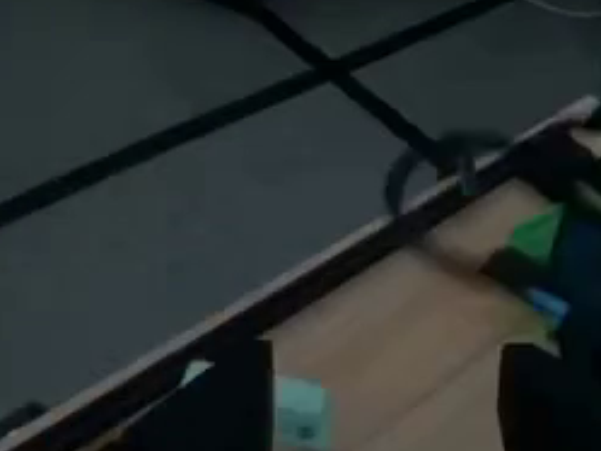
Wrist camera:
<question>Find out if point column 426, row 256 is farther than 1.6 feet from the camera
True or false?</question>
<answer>True</answer>
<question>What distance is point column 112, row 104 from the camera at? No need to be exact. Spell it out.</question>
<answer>Seven feet</answer>
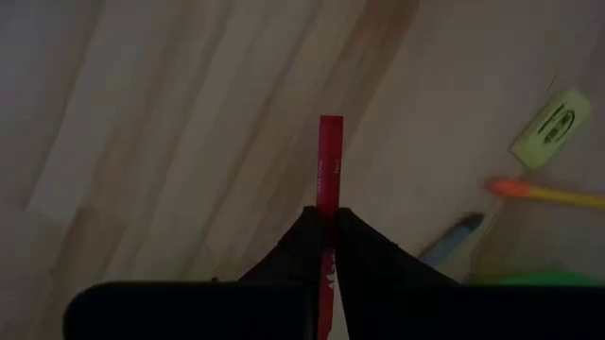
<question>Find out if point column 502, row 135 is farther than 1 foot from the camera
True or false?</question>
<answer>False</answer>
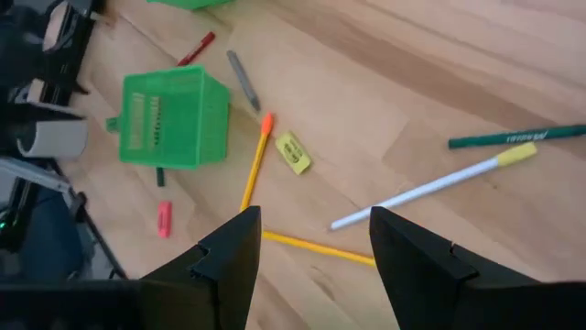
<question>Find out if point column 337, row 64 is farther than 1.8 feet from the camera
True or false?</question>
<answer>False</answer>
